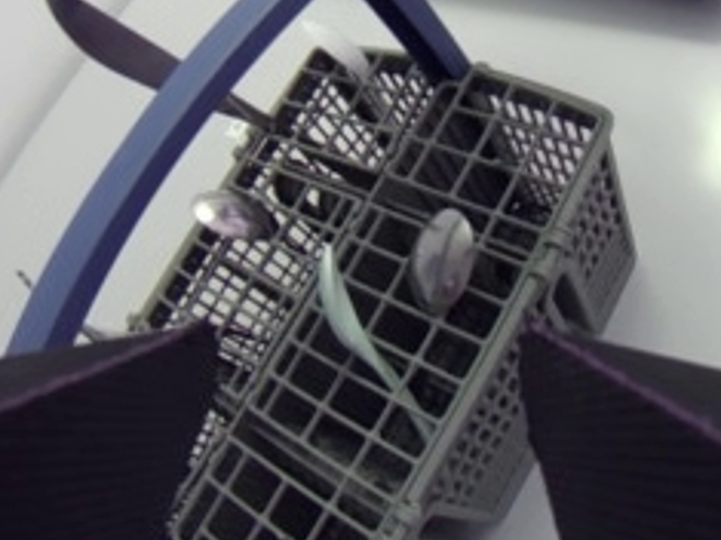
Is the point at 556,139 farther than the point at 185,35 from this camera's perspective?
No

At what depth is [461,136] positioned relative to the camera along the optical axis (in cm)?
26.4

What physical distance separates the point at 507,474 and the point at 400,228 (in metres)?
0.115

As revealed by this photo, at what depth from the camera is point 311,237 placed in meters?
0.271

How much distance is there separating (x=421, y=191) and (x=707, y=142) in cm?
18.3

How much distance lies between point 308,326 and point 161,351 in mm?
164

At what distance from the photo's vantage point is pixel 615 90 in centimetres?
36.8

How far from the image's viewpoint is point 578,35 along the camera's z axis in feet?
1.291

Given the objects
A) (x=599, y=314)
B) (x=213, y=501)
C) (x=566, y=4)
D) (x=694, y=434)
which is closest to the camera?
(x=694, y=434)

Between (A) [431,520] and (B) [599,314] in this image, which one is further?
(B) [599,314]

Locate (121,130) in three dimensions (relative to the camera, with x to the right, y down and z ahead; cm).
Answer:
(-20.5, -11.4, 56.1)

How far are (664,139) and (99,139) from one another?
1.492 ft

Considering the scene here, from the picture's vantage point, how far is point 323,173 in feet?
0.948

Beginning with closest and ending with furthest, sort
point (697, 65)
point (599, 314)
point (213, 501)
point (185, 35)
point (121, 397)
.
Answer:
point (121, 397) < point (213, 501) < point (599, 314) < point (697, 65) < point (185, 35)

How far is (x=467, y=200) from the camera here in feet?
0.819

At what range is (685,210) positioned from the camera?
12.70 inches

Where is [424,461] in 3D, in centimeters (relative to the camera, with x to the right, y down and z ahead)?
(1.9, 5.9, 20.8)

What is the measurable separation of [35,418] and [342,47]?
23.7 cm

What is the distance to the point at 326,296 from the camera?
21.3 cm

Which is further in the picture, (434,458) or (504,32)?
(504,32)

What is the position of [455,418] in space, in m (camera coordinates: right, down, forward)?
(0.029, 0.046, 0.211)

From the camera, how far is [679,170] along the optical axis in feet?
1.090

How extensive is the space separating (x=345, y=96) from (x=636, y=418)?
0.275 m
